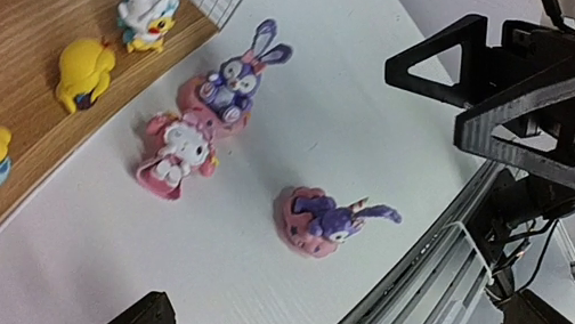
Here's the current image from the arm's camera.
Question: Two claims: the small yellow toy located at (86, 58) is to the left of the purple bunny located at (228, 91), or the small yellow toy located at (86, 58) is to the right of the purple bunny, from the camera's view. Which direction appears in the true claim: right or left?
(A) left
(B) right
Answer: A

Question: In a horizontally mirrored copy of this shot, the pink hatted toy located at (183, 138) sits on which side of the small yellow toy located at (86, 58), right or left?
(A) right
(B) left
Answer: B

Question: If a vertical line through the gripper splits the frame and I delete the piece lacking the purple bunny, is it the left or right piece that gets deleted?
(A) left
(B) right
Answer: B

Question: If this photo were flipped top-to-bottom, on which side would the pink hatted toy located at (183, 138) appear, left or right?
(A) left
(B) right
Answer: A

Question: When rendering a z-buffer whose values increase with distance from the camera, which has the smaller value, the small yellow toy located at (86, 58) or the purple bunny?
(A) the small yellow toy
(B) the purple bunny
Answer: A

